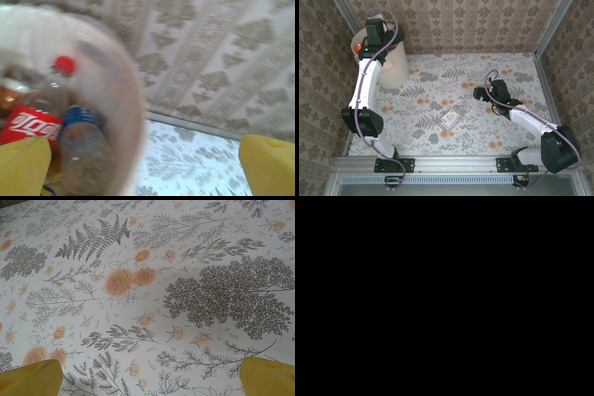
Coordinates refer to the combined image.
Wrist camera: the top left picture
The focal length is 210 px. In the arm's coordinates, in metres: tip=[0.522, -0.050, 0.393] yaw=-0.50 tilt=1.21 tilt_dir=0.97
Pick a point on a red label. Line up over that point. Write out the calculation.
Red label: at (28, 124)
Where the gripper would land: (114, 187)
Gap right in the picture ~ -0.095 m
Gap up in the picture ~ 0.074 m
Picture right, in the arm's axes = (cos(yaw), sin(yaw)) = (cos(-0.50), sin(-0.50)) = (0.878, -0.479)
Picture up, in the arm's axes = (-sin(yaw), cos(yaw)) = (0.479, 0.878)
Move = gap right * picture right + gap up * picture up = -0.095 * (0.878, -0.479) + 0.074 * (0.479, 0.878) = (-0.048, 0.110) m
New position = tip + move = (0.522, -0.050) + (-0.048, 0.110) = (0.474, 0.060) m
Length of the move = sqrt((-0.048)**2 + 0.110**2) = 0.120 m
Lined up to begin with (within 0.02 m)? 0.120 >= 0.02, so no
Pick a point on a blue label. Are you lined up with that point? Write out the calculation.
Blue label: at (81, 115)
Where the gripper would land: (114, 187)
Gap right in the picture ~ -0.040 m
Gap up in the picture ~ 0.117 m
Picture right, in the arm's axes = (cos(yaw), sin(yaw)) = (cos(-0.50), sin(-0.50)) = (0.878, -0.479)
Picture up, in the arm's axes = (-sin(yaw), cos(yaw)) = (0.479, 0.878)
Move = gap right * picture right + gap up * picture up = -0.040 * (0.878, -0.479) + 0.117 * (0.479, 0.878) = (0.021, 0.122) m
New position = tip + move = (0.522, -0.050) + (0.021, 0.122) = (0.543, 0.072) m
Length of the move = sqrt(0.021**2 + 0.122**2) = 0.124 m
Lined up (within 0.02 m)? 0.124 >= 0.02, so no
